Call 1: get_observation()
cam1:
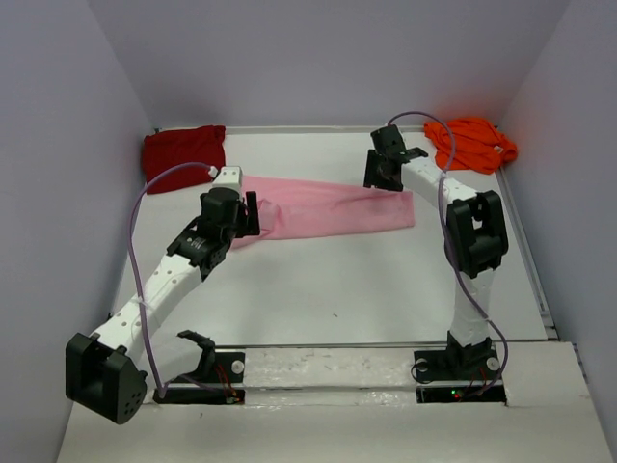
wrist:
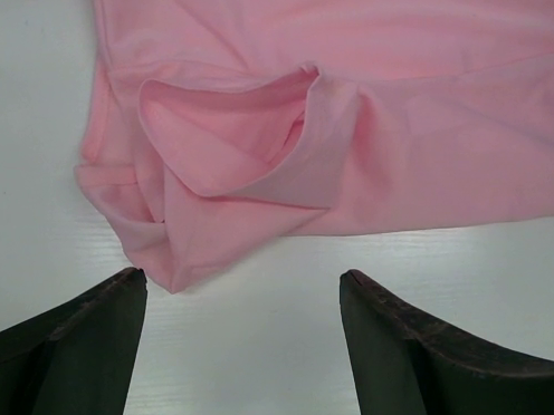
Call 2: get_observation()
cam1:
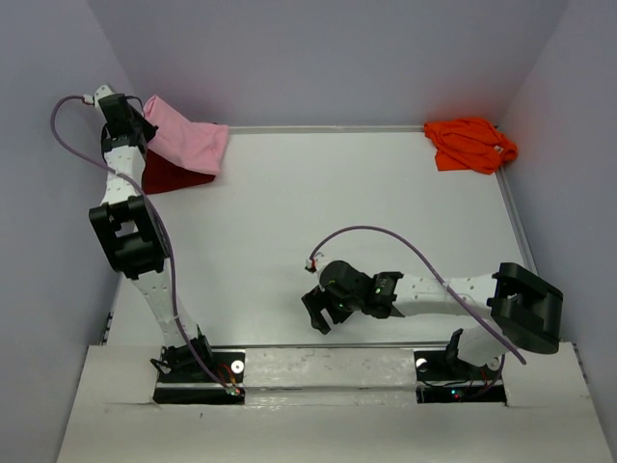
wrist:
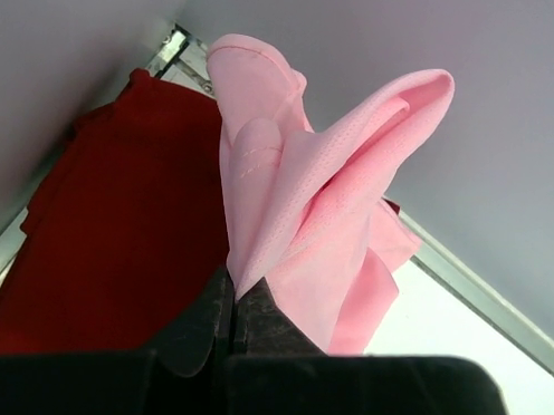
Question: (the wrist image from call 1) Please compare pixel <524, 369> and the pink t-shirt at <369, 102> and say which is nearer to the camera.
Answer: pixel <524, 369>

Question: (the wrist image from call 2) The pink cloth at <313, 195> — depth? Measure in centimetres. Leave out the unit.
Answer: 14.8

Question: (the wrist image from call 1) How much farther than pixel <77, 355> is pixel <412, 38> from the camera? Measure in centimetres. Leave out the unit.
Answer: 24.0

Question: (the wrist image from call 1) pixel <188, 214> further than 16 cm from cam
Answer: Yes.

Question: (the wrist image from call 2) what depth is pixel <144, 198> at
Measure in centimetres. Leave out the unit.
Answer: 28.7

